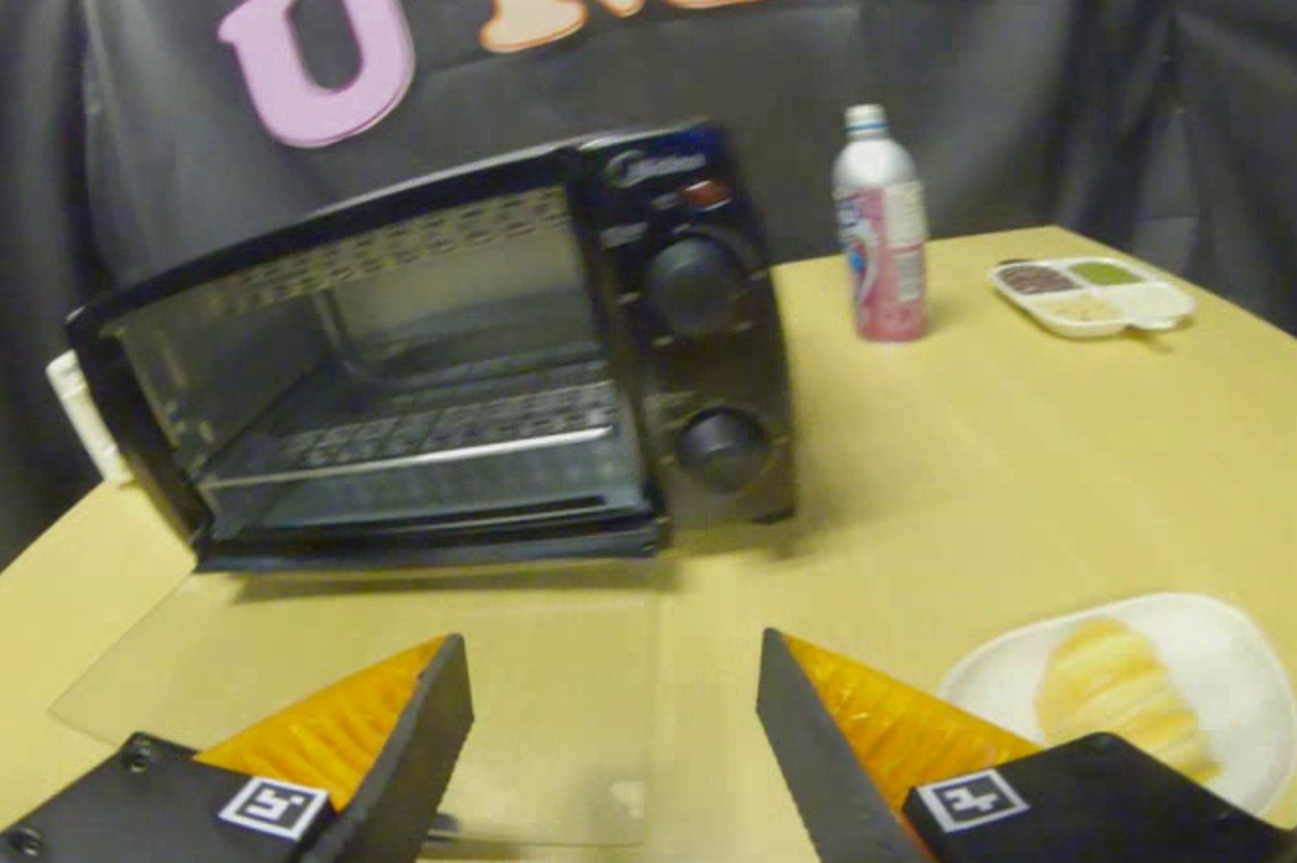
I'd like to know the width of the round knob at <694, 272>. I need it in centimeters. About 3.2 cm
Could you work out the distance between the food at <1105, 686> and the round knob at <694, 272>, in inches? About 8.4 in
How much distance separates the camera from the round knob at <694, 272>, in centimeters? About 19.7 cm
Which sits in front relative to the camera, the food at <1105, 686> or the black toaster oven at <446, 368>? The food
